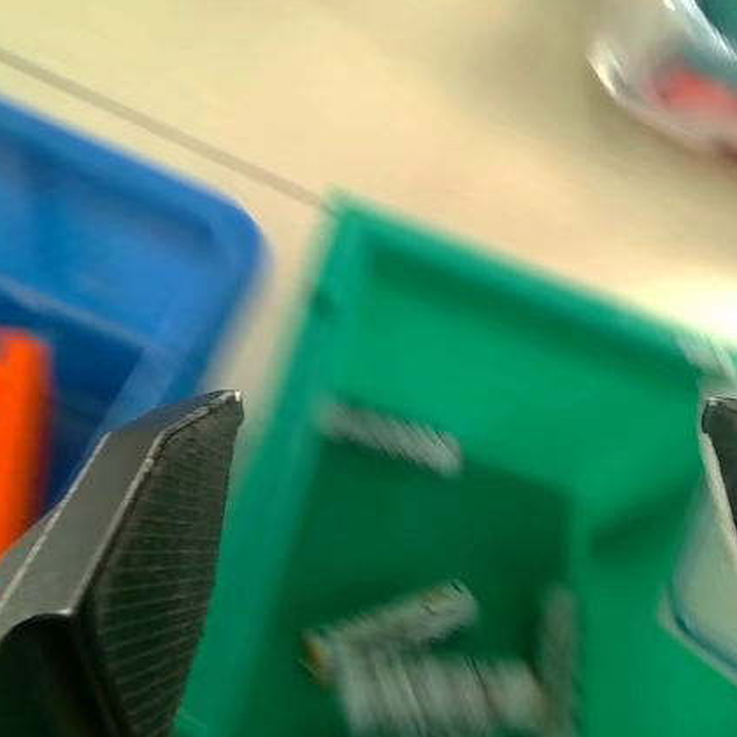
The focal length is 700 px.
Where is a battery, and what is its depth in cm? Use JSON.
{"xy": [429, 616], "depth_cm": 20.4}
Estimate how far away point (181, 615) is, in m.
0.075
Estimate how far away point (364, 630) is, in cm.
19.7
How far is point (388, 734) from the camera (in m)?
0.186
